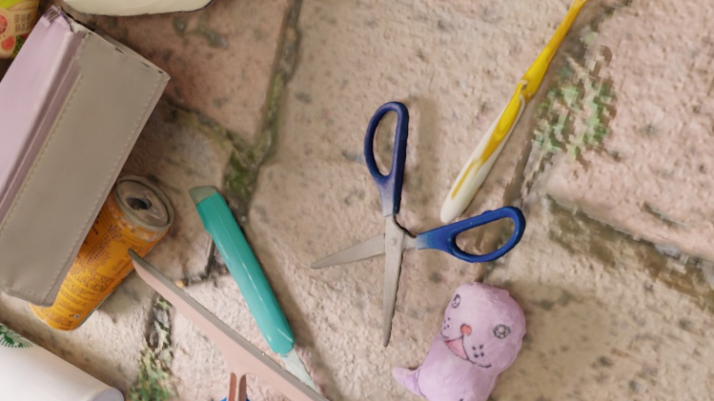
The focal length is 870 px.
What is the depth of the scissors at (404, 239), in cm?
59.6
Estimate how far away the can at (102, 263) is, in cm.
72.4
